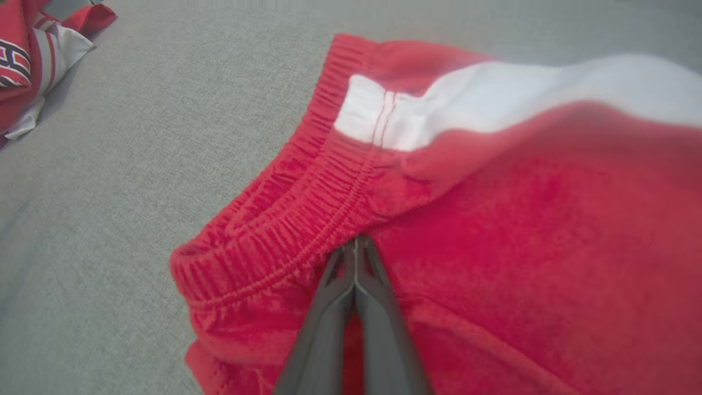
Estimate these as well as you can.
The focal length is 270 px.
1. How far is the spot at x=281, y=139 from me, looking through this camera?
0.14m
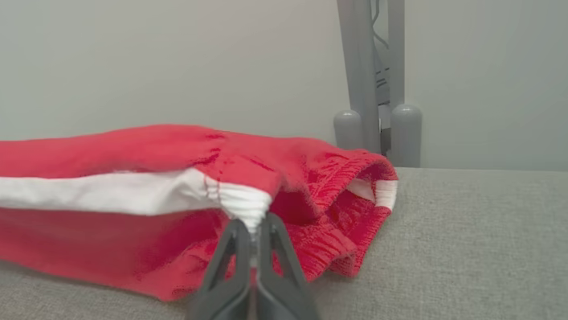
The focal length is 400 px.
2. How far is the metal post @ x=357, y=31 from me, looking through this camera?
0.48m
